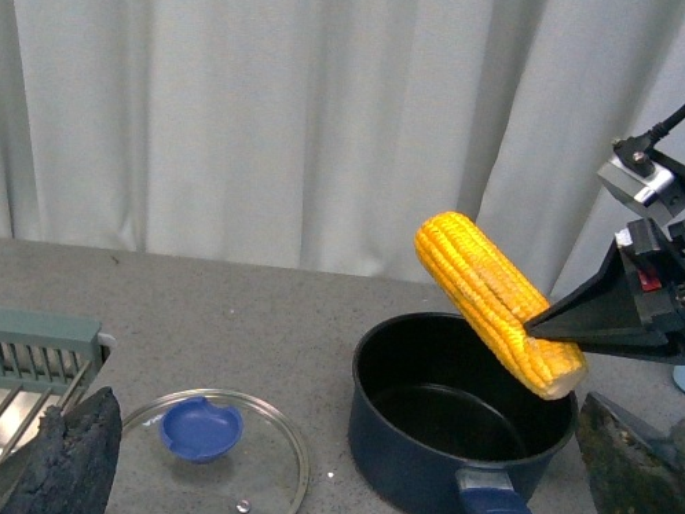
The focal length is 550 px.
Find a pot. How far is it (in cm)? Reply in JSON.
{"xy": [454, 443], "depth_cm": 47.5}
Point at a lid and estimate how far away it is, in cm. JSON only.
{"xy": [231, 488], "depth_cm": 42.4}
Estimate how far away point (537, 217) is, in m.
0.645
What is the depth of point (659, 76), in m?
0.532
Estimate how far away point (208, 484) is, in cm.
42.7
